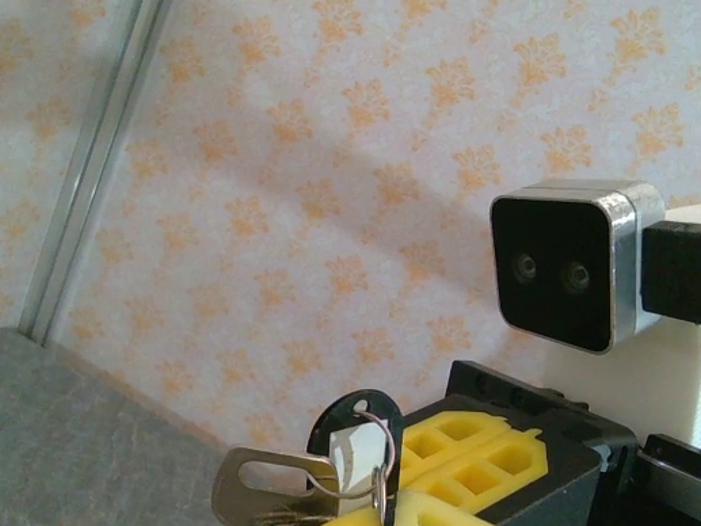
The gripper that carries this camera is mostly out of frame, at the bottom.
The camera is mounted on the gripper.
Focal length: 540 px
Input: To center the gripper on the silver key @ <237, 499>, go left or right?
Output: left
